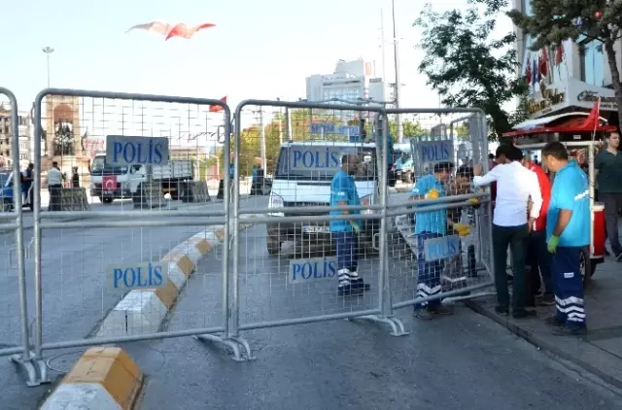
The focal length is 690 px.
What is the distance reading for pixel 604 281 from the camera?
8.48 meters

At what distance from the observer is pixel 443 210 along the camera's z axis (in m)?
7.22

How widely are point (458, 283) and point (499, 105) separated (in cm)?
1141

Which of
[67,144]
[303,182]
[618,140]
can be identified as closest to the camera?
[67,144]

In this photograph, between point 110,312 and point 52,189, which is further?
point 110,312

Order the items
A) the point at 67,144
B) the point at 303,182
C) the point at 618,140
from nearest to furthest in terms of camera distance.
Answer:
the point at 67,144
the point at 303,182
the point at 618,140

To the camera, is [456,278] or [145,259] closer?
[145,259]

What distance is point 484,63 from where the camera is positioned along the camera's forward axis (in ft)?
58.0

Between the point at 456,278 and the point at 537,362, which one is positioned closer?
the point at 537,362

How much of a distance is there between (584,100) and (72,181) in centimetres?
1529

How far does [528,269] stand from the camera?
741cm

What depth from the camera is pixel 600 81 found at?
20.4m

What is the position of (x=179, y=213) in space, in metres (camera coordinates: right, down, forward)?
(-1.08, 0.07, 5.70)

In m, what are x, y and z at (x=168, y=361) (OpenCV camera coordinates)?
(-1.17, 1.29, 5.70)

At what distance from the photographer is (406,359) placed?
5.72 m

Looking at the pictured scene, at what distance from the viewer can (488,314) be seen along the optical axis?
7215mm

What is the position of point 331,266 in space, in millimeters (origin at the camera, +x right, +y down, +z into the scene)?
(196, 578, 6480)

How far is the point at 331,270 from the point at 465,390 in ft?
6.23

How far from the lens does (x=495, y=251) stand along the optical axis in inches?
275

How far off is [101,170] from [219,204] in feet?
3.31

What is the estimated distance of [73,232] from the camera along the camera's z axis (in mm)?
6453

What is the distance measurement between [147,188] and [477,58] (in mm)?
13637

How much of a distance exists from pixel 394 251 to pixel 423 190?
2.27 feet
